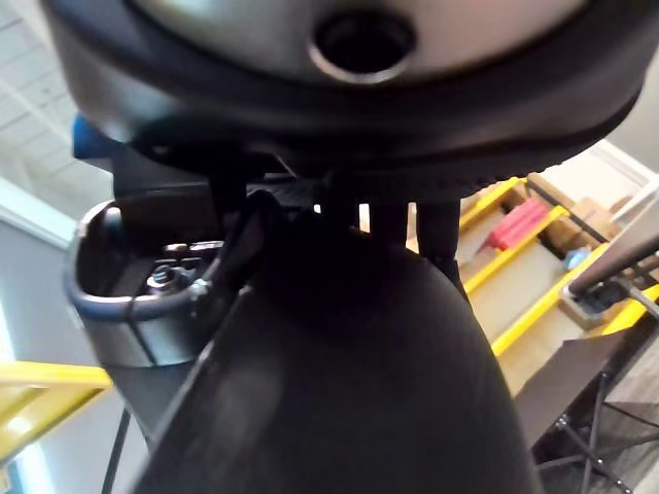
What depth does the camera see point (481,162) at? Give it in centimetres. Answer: 6 centimetres from the camera.
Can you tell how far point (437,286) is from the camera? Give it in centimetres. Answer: Its depth is about 8 centimetres.
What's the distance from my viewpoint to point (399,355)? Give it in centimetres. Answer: That's 6 centimetres.
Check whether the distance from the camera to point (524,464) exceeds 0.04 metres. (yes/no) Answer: yes
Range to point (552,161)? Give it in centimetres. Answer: Roughly 6 centimetres.
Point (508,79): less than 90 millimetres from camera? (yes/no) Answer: yes
